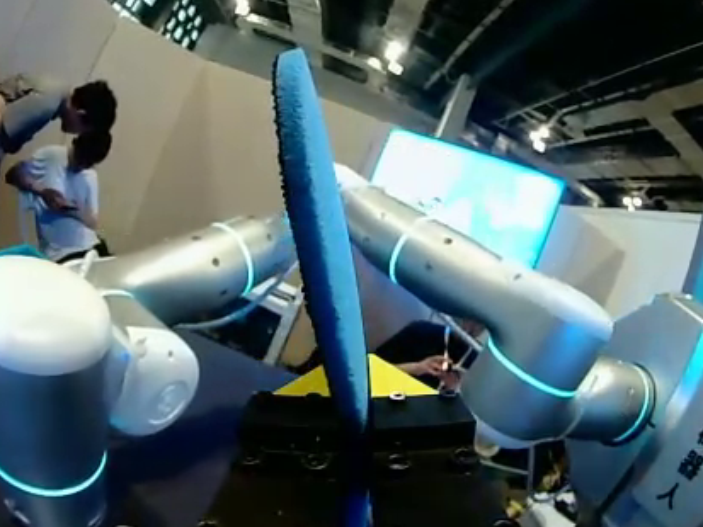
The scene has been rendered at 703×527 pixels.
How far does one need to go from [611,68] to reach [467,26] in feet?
8.14

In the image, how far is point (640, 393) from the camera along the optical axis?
35.5 cm

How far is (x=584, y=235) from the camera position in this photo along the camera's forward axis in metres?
2.27

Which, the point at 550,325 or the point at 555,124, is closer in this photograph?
the point at 550,325

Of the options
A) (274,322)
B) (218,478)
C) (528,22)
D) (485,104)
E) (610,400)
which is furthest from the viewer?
(485,104)

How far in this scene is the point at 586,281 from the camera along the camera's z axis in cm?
234.9

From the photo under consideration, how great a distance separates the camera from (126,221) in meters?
2.34

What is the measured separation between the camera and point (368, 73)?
6.83 m

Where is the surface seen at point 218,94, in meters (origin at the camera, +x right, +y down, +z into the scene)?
(-0.986, -1.210, 2.294)

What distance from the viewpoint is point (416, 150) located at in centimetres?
192.4

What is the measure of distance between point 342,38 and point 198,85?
17.089 ft

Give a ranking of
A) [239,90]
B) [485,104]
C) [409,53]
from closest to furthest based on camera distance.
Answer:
[239,90], [409,53], [485,104]

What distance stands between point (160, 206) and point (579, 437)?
106.87 inches

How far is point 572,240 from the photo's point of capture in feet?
7.41

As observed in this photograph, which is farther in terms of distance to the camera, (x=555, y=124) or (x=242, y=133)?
(x=555, y=124)

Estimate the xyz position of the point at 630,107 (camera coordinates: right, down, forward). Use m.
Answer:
(4.885, -2.531, 4.423)

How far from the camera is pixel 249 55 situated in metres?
6.42

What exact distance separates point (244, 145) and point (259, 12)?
5.94 metres

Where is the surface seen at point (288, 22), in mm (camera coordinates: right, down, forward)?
(-1371, -4996, 6248)

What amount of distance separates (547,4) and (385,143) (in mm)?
3870

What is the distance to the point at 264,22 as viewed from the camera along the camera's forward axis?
6.29m

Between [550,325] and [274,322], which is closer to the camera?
[550,325]

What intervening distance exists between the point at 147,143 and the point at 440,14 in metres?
4.89
